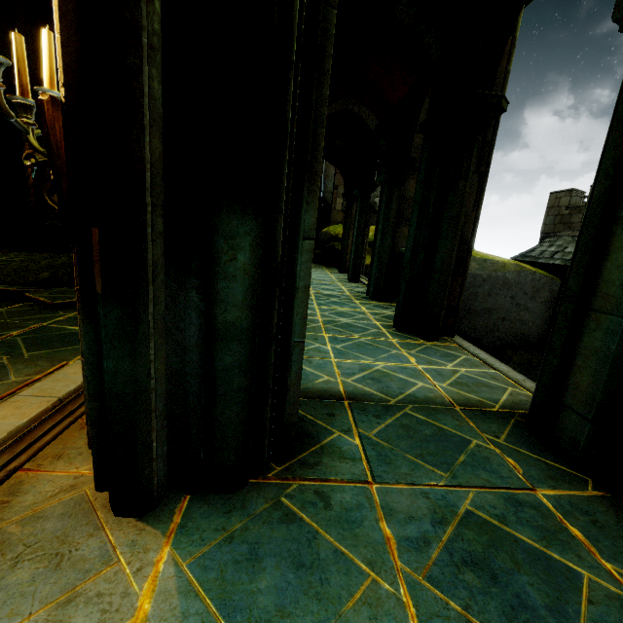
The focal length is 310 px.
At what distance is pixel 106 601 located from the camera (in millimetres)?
1146

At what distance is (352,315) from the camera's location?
596 cm

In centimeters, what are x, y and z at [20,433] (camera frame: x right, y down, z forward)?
(-169, 71, 181)

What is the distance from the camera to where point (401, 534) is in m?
1.52

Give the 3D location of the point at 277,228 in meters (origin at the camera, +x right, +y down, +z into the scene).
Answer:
(-0.16, -0.40, 1.48)

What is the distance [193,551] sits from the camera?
135cm

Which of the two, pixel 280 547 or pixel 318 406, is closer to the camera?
pixel 280 547

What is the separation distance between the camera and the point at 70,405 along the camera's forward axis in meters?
2.19

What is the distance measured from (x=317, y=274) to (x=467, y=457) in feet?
33.5

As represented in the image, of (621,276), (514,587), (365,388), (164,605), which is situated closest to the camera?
(164,605)

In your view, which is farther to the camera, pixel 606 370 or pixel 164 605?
pixel 606 370

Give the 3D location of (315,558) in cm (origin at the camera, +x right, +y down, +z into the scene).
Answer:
(2, 109, 137)

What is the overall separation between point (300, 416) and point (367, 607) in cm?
131

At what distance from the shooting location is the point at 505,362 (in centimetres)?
1335

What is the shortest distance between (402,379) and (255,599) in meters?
2.47

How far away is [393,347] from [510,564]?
2997 mm

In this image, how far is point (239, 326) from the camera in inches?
57.0

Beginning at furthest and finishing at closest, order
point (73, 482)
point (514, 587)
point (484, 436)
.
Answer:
1. point (484, 436)
2. point (73, 482)
3. point (514, 587)

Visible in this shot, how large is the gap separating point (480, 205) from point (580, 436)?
11.5 ft

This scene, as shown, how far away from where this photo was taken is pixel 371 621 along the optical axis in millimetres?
1162

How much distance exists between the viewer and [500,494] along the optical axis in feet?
6.04

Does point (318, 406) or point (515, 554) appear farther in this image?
point (318, 406)

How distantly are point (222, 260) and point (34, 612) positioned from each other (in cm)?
143
